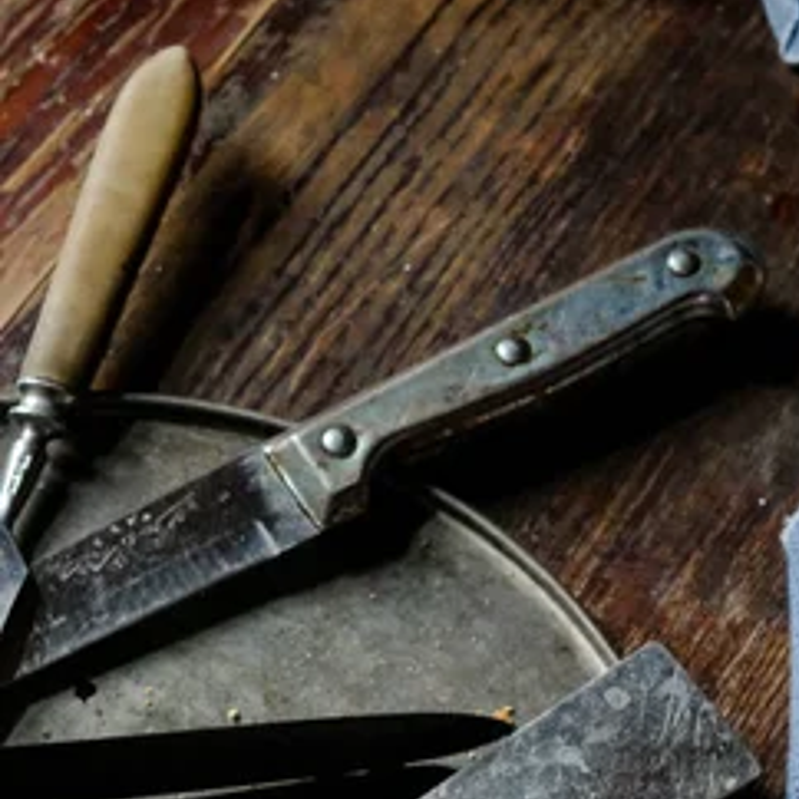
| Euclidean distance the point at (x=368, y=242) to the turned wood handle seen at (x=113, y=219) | 6.5 cm |
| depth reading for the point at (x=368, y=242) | 92.0 cm |
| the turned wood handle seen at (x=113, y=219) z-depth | 88.8 cm |
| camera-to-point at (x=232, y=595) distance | 86.1 cm |
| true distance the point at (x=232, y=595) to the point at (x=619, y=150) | 15.9 cm |
